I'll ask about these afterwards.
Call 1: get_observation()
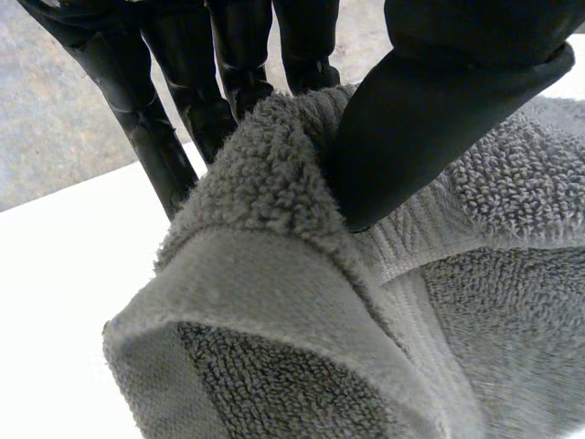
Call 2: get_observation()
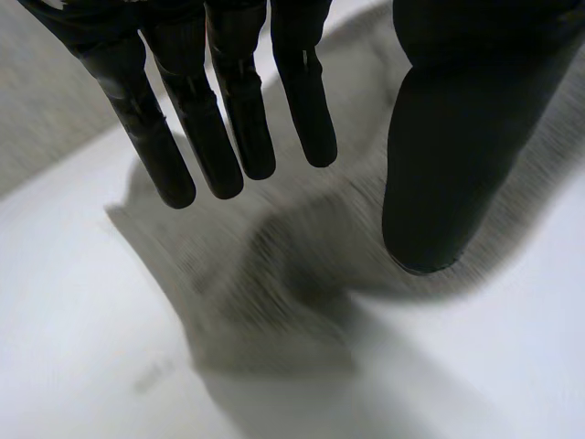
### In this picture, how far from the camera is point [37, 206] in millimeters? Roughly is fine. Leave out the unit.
517

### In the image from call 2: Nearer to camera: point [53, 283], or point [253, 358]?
point [253, 358]

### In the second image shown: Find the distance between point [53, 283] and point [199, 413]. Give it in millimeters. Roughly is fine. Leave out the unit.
242

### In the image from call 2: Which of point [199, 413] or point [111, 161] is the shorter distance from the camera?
point [199, 413]

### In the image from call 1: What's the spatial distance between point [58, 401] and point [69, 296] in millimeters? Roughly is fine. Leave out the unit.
123

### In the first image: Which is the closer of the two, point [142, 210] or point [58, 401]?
point [58, 401]

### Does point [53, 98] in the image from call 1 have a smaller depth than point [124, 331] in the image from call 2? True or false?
False

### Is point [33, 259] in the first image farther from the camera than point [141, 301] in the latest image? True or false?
True

